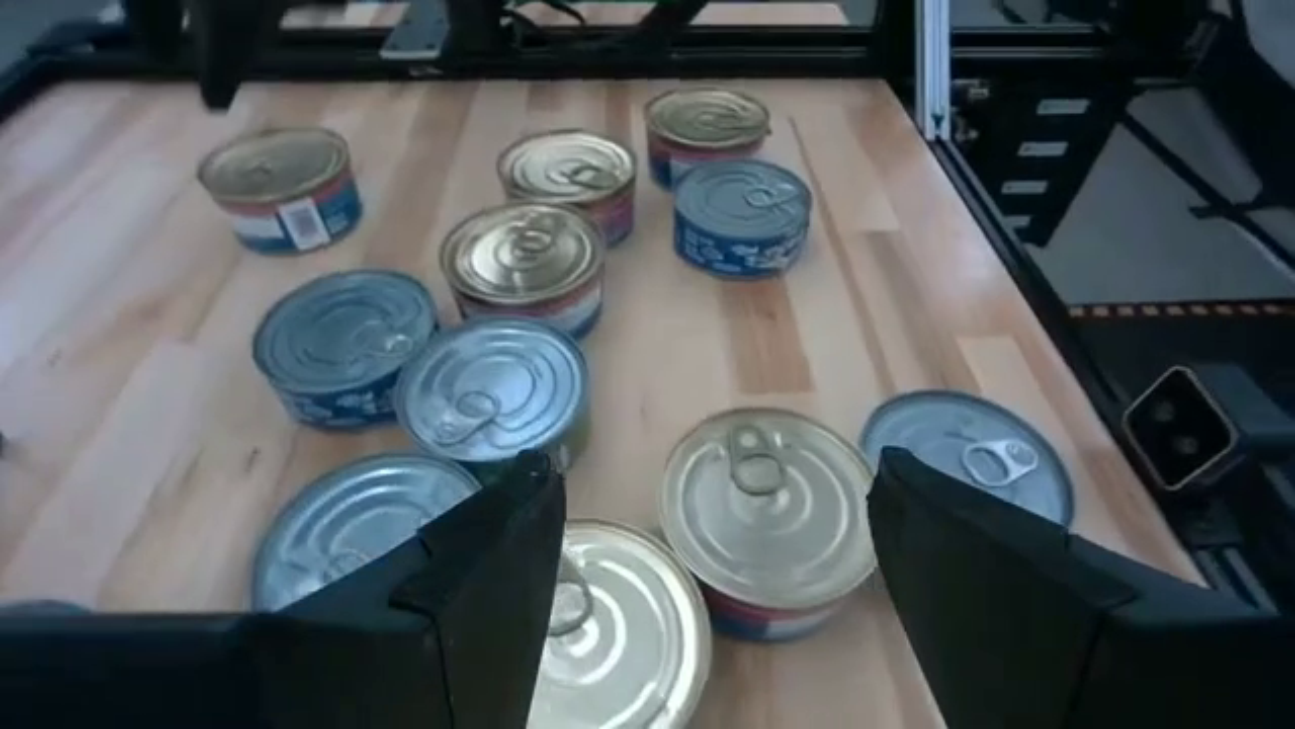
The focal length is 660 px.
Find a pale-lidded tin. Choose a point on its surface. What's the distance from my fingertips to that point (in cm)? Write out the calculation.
Where the fingertips would meet: pixel (714, 485), depth ≈ 11.0 cm
Pale-lidded tin: pixel (606, 620), depth ≈ 21.6 cm
Ahead = object depth - fingertip depth = 21.6 - 11.0 = 10.6 cm
Right of the fingertips ≈ -2.6 cm
Down from the fingertips ≈ 6.4 cm
Straight-line distance = sqrt(ahead^2 + right^2 + down^2) = sqrt(10.6^2 + (-2.6)^2 + 6.4^2) = 12.7 cm
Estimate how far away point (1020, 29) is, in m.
0.609
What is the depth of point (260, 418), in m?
0.319
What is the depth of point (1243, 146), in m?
2.282
